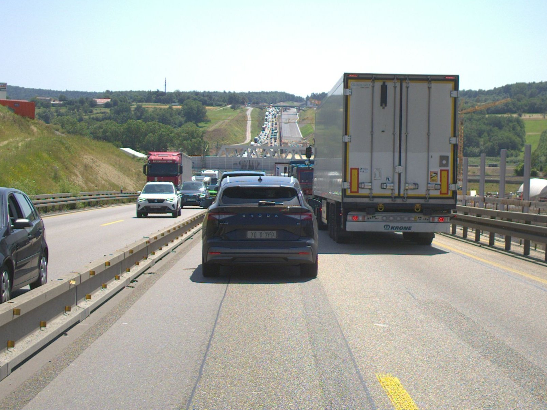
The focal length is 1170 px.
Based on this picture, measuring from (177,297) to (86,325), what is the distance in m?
3.05

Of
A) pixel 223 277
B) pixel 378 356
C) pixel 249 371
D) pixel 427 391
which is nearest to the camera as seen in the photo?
pixel 427 391

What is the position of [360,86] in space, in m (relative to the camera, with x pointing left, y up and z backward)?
(-1.92, 2.61, -25.96)

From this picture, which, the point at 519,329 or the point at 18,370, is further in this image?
the point at 519,329

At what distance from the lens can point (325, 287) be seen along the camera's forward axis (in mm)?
16929

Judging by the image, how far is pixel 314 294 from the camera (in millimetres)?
15758

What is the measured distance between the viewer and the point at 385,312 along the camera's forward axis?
1382cm

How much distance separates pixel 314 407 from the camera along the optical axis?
314 inches

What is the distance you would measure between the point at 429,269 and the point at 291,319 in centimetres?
771

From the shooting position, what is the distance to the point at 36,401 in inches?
321

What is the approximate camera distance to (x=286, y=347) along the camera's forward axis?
10.8 metres

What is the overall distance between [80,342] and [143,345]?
628 millimetres

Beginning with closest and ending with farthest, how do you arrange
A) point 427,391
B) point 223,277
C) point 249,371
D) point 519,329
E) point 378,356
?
1. point 427,391
2. point 249,371
3. point 378,356
4. point 519,329
5. point 223,277

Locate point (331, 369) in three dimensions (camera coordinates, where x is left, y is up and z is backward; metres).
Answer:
(-0.48, -1.35, -9.69)

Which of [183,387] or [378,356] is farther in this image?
[378,356]

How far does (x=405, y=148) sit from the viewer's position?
25.9 m

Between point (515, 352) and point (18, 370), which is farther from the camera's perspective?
point (515, 352)

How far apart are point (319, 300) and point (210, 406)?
7333mm

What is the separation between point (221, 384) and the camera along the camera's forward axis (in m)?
8.88

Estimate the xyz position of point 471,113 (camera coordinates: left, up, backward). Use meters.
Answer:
(-4.39, 2.01, -25.90)

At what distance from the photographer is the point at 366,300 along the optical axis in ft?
49.9

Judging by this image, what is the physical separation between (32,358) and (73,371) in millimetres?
406

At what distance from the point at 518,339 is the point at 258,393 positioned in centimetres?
399
